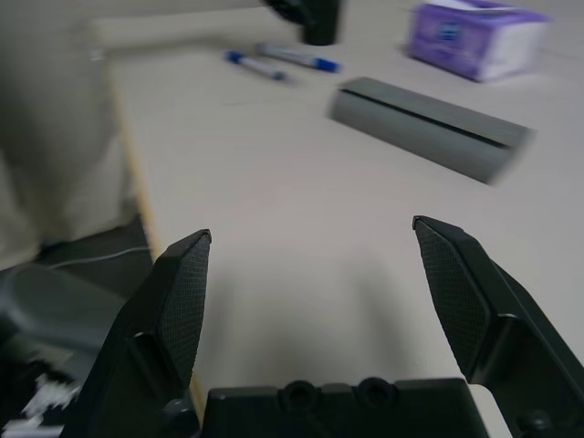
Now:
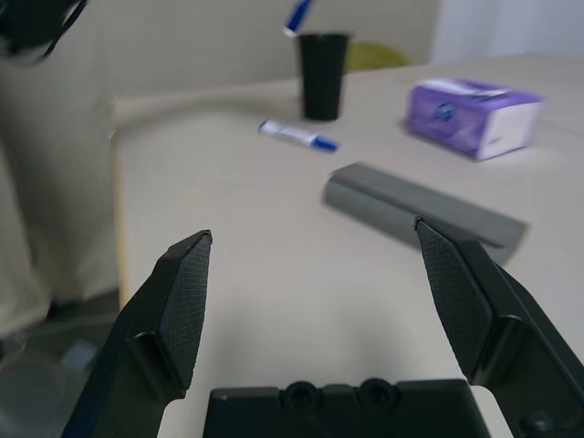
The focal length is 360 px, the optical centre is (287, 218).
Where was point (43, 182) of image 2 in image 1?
[22, 118]
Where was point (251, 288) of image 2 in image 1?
[266, 188]
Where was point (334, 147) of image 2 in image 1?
[336, 68]
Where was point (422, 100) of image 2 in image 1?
[428, 18]
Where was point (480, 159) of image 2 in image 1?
[481, 80]
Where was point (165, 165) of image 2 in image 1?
[164, 83]
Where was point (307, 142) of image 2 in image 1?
[308, 61]
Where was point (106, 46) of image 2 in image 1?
out of view
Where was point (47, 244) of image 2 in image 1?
[32, 185]
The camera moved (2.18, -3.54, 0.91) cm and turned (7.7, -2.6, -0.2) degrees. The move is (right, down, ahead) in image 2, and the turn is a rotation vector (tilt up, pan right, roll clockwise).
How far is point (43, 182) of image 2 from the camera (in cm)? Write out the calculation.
Match in image 1: (22, 118)
Lens distortion: small
Corrected for the turn = (22, 118) rotated by (-7.7, 2.6, 0.2) degrees = (53, 170)
Shift in y = 170 - 182 = -12 px
Pixels from centre = 170 - 218 = -48 px
Depth = (focal length * move down - pixels from centre * move ahead) / shift = (360 * (-3.54) - (-48) * 0.91) / (-12) = (-1274.4 - (-43.68)) / (-12) = -1230.72 / (-12) = 102.6 cm
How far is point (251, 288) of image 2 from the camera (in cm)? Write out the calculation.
Match in image 1: (266, 188)
Lens distortion: small
Corrected for the turn = (266, 188) rotated by (-7.7, 2.6, 0.2) degrees = (282, 236)
Shift in y = 236 - 288 = -52 px
Pixels from centre = 236 - 218 = 18 px
Depth = (focal length * move down - pixels from centre * move ahead) / shift = (360 * (-3.54) - 18 * 0.91) / (-52) = (-1274.4 - 16.38) / (-52) = -1290.78 / (-52) = 24.8 cm
